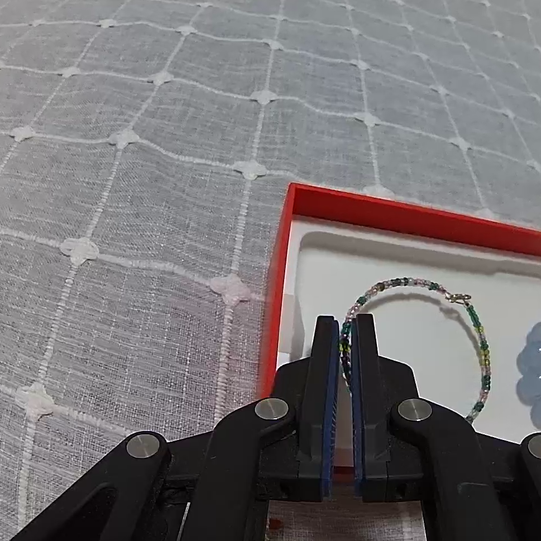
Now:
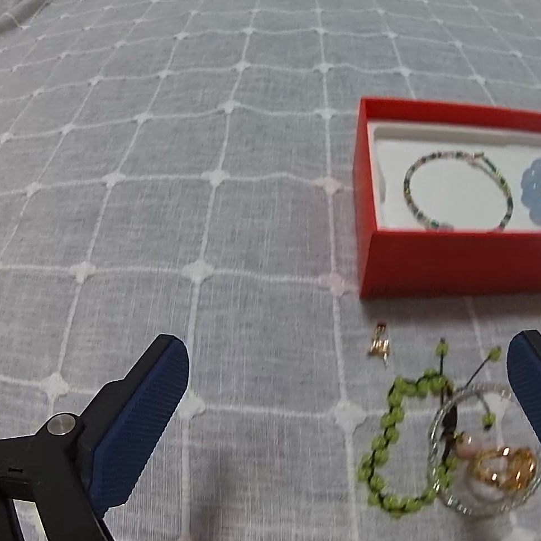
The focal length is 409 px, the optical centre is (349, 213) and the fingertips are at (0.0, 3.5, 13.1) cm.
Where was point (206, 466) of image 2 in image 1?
out of view
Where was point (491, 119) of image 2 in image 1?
[478, 234]
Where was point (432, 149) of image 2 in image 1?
[385, 272]
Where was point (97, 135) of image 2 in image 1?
out of view
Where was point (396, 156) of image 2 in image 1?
[329, 278]
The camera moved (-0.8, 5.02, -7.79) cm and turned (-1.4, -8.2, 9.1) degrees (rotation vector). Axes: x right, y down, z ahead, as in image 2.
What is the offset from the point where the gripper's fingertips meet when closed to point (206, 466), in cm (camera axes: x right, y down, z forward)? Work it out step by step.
In image 1: out of view, so can't triangulate
Estimated depth ≈ 13.9 cm
Right of the camera ≈ -6.0 cm
Down from the camera ≈ 10.5 cm
From the fingertips = (right, down, depth) - fingertips = (-6.0, 10.5, 13.9) - (0.0, 3.5, 13.1) = (-6.0, 7.0, 0.8) cm
Between the fingers? no
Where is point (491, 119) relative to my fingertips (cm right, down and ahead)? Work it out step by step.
In image 1: (478, 234)
Lens distortion: too large to triangulate
Estimated depth ≈ 22.3 cm
Right of the camera ≈ 8.3 cm
Down from the camera ≈ -5.5 cm
From the fingertips = (right, down, depth) - fingertips = (8.3, -5.5, 22.3) - (0.0, 3.5, 13.1) = (8.3, -9.0, 9.2) cm
Between the fingers? no
